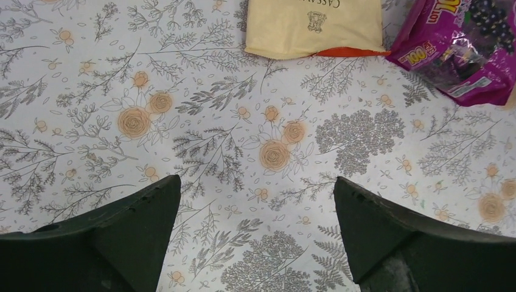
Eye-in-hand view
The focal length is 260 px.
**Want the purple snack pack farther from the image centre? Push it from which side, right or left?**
left

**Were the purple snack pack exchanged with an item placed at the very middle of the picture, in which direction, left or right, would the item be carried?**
right

